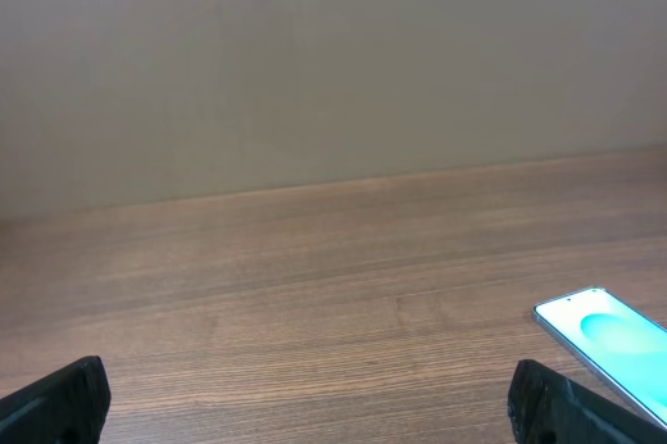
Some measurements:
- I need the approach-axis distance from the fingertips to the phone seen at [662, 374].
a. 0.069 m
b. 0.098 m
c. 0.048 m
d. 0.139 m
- d. 0.139 m
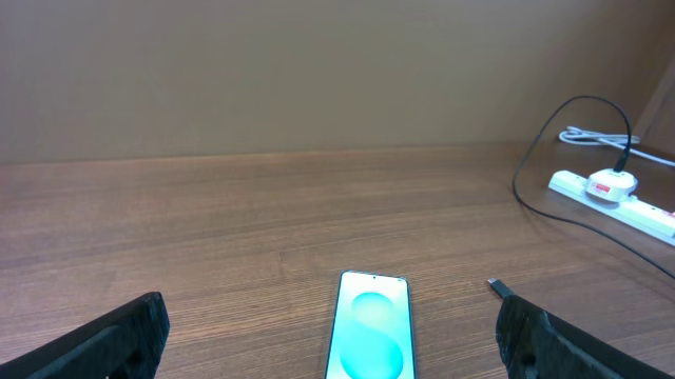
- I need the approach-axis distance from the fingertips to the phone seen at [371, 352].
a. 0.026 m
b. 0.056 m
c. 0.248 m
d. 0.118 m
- d. 0.118 m
